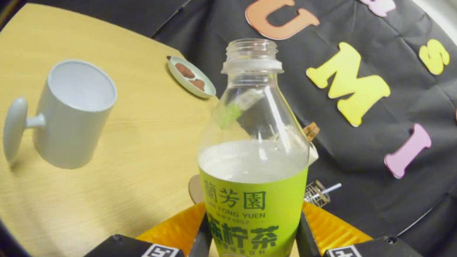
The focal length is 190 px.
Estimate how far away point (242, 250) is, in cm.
9.3
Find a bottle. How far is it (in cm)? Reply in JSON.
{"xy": [254, 142], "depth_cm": 9.0}
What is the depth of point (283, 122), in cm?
9.6
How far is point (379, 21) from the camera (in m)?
0.678
